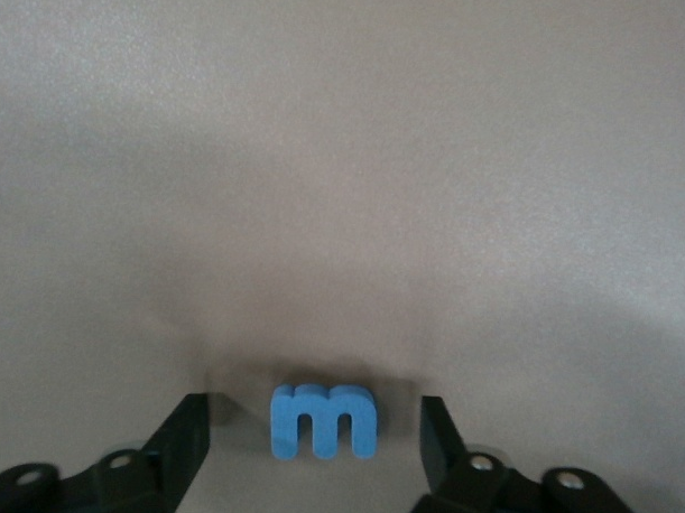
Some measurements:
* **point (406, 236) → point (471, 66) length (centimeters):** 6.0
* **point (31, 391) depth (from camera) (centimeters):** 15.0
* **point (355, 274) ↔ point (677, 248) distance (centimeters):** 11.5
* **point (471, 66) camera depth (centimeters):** 14.4
